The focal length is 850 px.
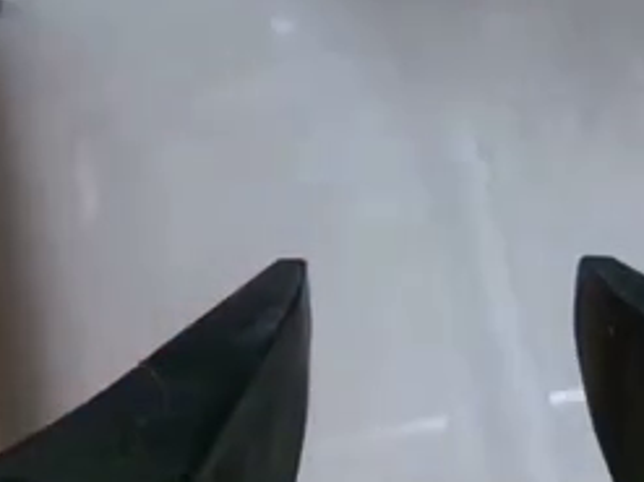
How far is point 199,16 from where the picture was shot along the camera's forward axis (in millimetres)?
397

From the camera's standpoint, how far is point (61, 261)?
41.9 cm

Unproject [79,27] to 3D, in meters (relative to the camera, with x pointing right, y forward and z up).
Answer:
(-0.124, 0.429, 0.110)

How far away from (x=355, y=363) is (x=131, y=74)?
18.1 centimetres

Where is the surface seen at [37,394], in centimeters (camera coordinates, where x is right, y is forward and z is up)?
(-13.4, 41.7, -7.2)

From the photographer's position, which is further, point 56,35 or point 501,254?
point 56,35

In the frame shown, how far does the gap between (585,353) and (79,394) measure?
341 millimetres

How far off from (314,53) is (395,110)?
4.8 cm

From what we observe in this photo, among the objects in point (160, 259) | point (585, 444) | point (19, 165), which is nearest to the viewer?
point (585, 444)

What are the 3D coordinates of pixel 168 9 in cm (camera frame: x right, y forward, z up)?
(-7.4, 40.6, 11.3)

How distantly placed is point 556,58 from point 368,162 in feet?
0.286

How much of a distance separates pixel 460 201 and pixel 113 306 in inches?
6.81

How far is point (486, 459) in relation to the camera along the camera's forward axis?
32.0cm

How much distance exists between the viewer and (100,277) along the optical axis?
0.408m

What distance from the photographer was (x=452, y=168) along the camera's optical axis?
0.335m

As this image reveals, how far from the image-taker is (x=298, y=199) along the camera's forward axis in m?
0.365

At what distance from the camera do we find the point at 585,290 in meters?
0.103

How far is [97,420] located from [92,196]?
0.362 meters

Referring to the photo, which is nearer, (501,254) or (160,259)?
(501,254)

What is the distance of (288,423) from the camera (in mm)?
92

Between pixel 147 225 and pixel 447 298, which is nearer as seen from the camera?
pixel 447 298

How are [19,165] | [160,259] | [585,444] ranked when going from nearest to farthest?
[585,444] → [160,259] → [19,165]

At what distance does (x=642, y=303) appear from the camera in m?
0.089
